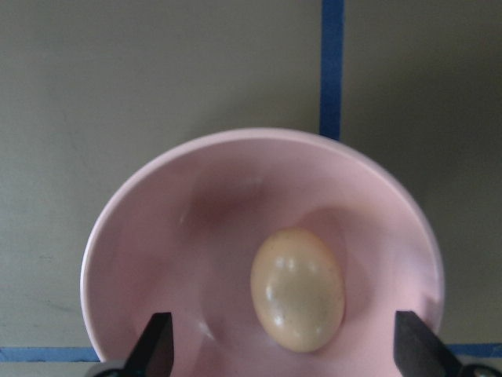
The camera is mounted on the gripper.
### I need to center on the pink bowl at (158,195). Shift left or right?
left

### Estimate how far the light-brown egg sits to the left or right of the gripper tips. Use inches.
right by 0.3 in

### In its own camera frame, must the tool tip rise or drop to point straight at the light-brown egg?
up

